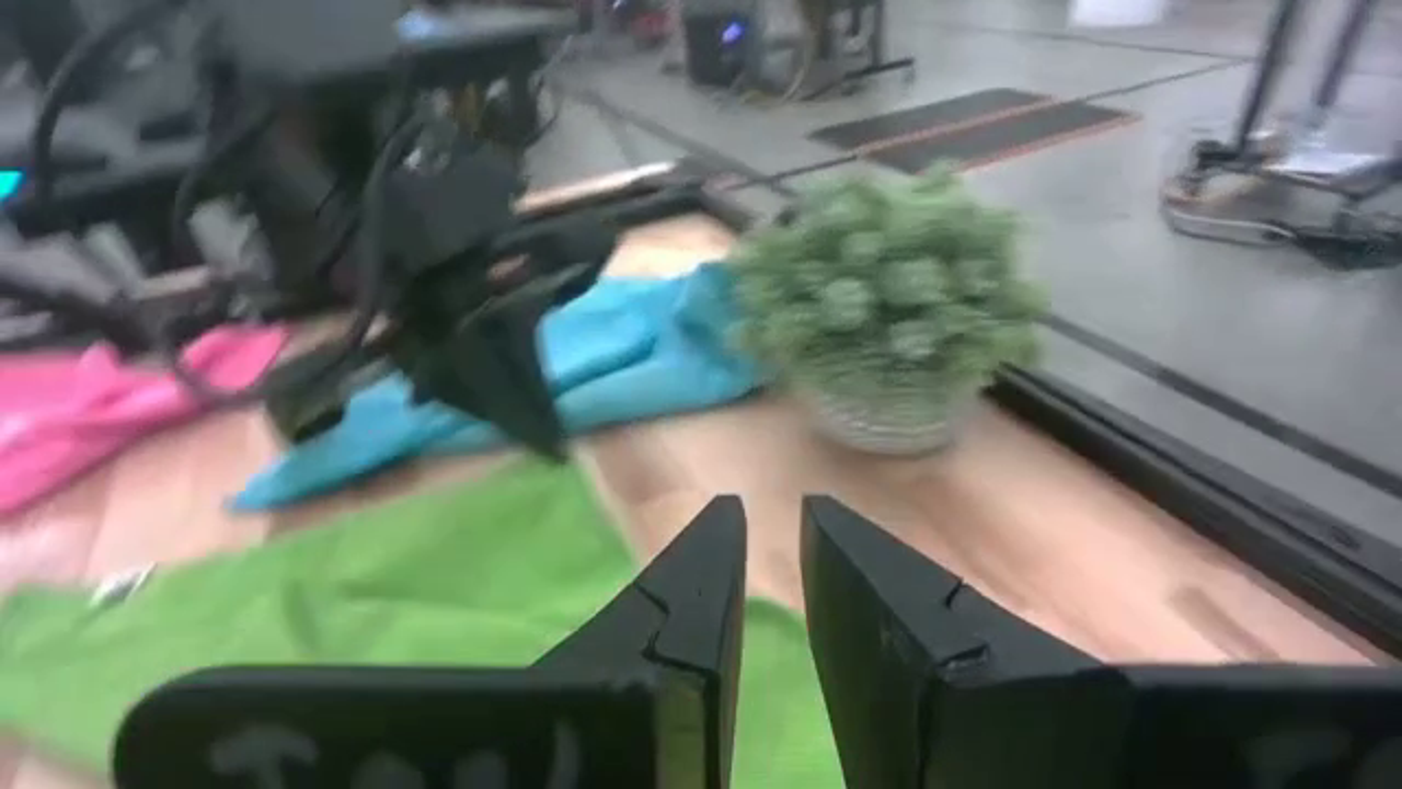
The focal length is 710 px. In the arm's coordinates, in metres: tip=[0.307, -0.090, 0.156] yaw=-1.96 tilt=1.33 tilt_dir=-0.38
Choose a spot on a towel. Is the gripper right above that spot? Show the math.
Towel: at (450, 579)
Going straight down, the gripper lands: below the picture
Error right in the picture ≈ -0.140 m
Error up in the picture ≈ 0.152 m
Picture right, in the arm's axes = (cos(yaw), sin(yaw)) = (cos(-1.96), sin(-1.96)) = (-0.379, -0.925)
Picture up, in the arm's axes = (-sin(yaw), cos(yaw)) = (0.925, -0.379)
Move = error right × picture right + error up × picture up = -0.140 × (-0.379, -0.925) + 0.152 × (0.925, -0.379) = (0.194, 0.072) m
New position = tip + move = (0.307, -0.090) + (0.194, 0.072) = (0.501, -0.018) m
Distance to move = √(0.194² + 0.072²) = 0.207 m
Lined up (within 0.02 m)? 0.207 ≥ 0.02, so no
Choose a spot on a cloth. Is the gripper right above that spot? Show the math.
Cloth: at (640, 362)
Going straight down, the gripper lands: below the picture
Error right in the picture ≈ -0.061 m
Error up in the picture ≈ 0.334 m
Picture right, in the arm's axes = (cos(yaw), sin(yaw)) = (cos(-1.96), sin(-1.96)) = (-0.379, -0.925)
Picture up, in the arm's axes = (-sin(yaw), cos(yaw)) = (0.925, -0.379)
Move = error right × picture right + error up × picture up = -0.061 × (-0.379, -0.925) + 0.334 × (0.925, -0.379) = (0.332, -0.070) m
New position = tip + move = (0.307, -0.090) + (0.332, -0.070) = (0.639, -0.160) m
Distance to move = √(0.332² + (-0.070)²) = 0.339 m
Lined up (within 0.02 m)? 0.339 ≥ 0.02, so no
